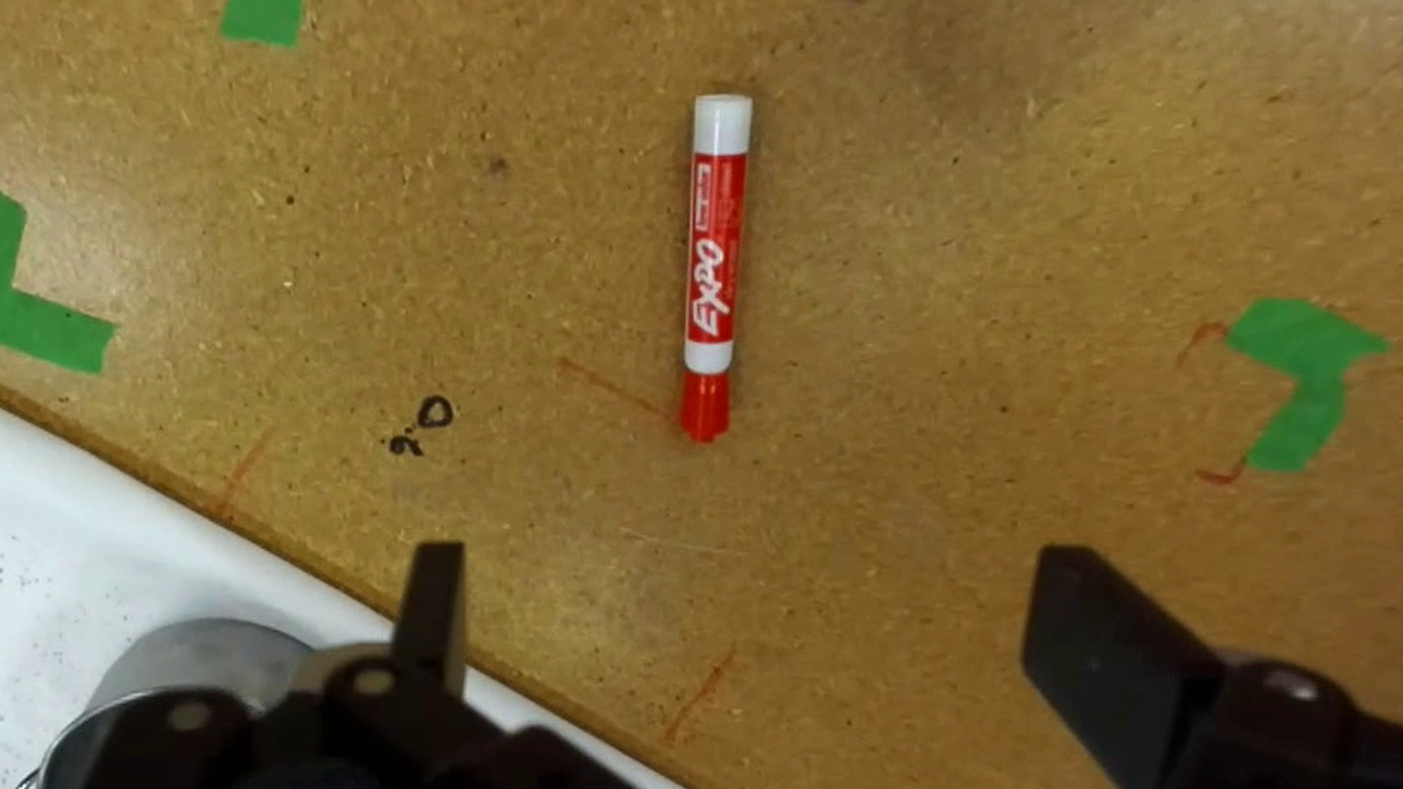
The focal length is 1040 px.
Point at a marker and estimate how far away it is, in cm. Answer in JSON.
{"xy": [713, 268], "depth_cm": 35.4}
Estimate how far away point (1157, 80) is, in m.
0.353
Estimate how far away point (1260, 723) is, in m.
0.107
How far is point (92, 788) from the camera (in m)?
0.097
